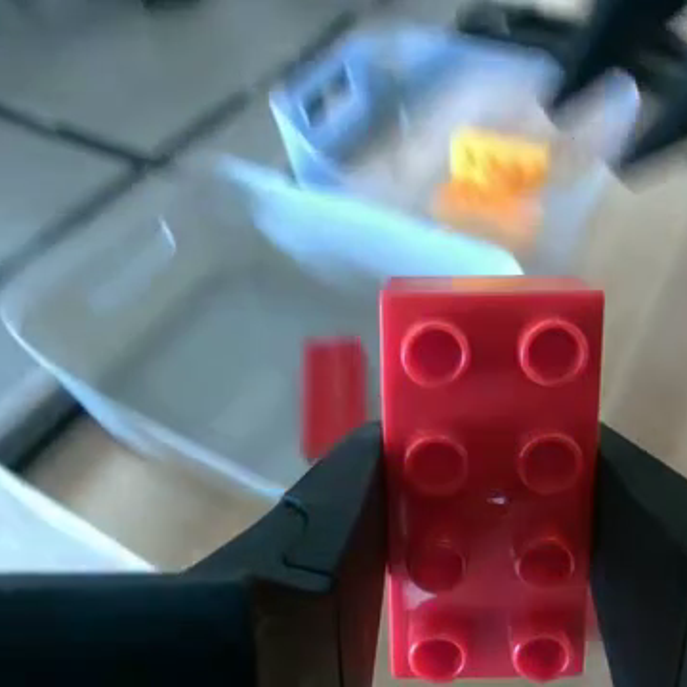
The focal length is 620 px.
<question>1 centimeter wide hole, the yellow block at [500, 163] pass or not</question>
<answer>nope</answer>
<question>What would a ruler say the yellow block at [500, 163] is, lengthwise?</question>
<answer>6.6 centimeters, roughly.</answer>
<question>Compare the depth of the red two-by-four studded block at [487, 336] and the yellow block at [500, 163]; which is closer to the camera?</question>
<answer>The red two-by-four studded block is closer to the camera.</answer>
